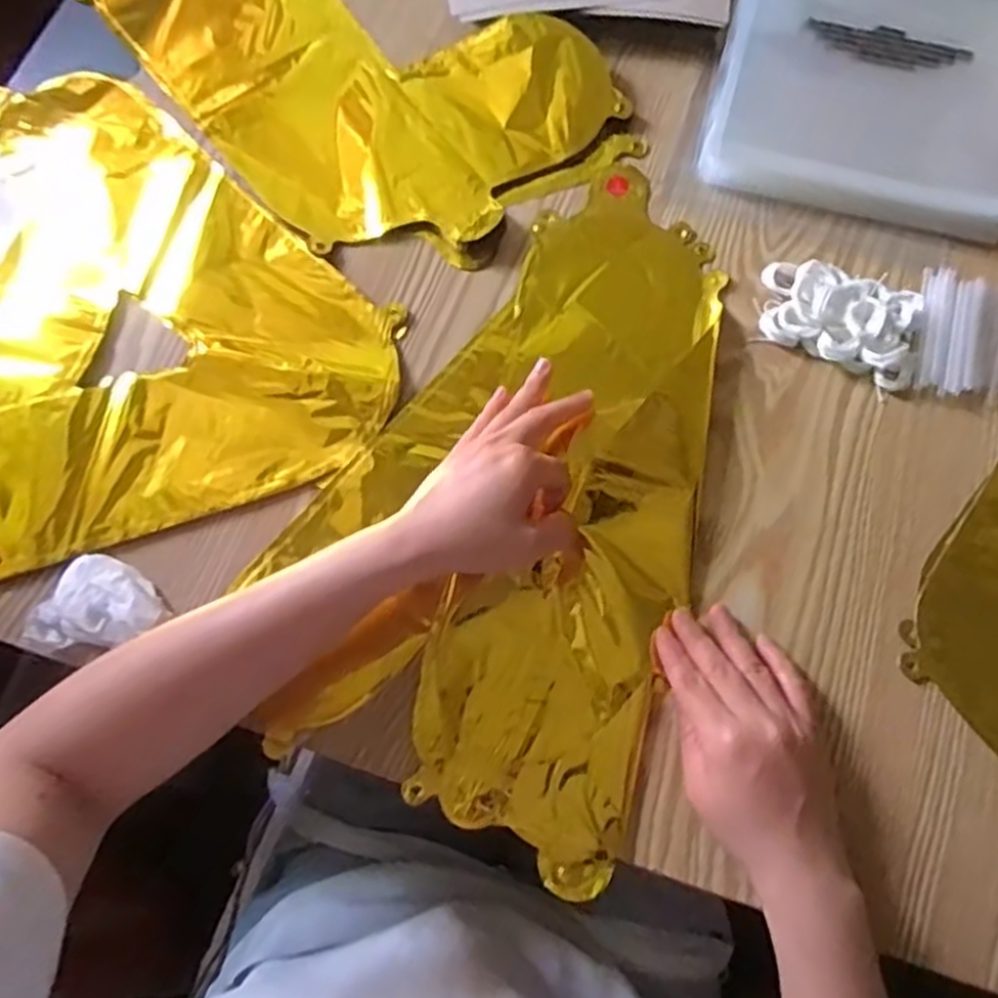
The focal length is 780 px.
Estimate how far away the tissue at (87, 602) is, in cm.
43.8
